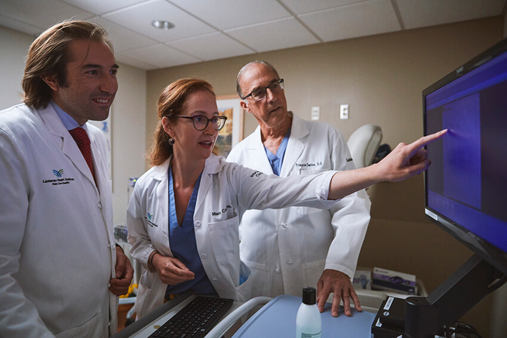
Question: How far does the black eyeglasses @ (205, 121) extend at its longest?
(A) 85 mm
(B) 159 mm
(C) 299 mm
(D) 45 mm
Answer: (B)

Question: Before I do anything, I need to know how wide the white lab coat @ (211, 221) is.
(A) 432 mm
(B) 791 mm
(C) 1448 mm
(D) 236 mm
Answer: (A)

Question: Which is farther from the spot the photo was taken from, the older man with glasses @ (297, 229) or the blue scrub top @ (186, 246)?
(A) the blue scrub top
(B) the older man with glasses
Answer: (B)

